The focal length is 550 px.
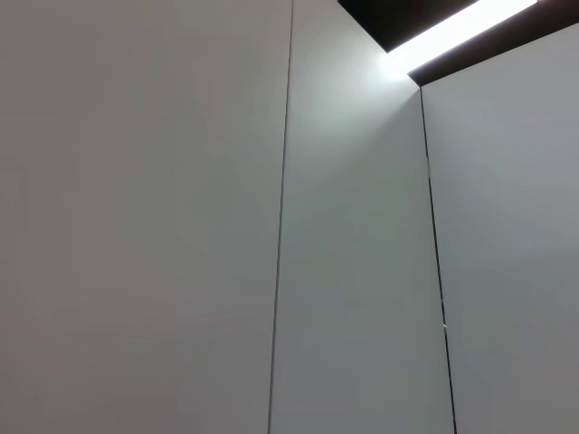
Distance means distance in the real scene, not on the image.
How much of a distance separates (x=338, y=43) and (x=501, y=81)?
35.4 centimetres

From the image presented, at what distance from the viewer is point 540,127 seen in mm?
962

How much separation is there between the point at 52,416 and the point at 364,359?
437 mm

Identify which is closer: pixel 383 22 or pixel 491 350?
pixel 491 350

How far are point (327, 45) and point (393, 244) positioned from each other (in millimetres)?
335

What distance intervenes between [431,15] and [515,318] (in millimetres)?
2120

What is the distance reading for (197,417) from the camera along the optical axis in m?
0.49

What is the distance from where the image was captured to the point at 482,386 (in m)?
0.90

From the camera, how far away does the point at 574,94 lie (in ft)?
3.08

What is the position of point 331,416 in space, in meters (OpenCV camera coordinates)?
(0.056, 0.230, 0.646)

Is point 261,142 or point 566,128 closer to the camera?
point 261,142

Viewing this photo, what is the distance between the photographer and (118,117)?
1.627ft

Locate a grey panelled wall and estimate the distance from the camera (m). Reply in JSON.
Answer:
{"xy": [181, 227], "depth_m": 0.526}

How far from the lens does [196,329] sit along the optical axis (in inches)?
20.20

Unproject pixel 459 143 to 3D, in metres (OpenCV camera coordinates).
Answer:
(0.342, -0.148, 1.079)

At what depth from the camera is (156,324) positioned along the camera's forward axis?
0.48 metres

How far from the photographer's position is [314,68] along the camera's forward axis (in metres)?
0.82

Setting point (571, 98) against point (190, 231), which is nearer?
point (190, 231)
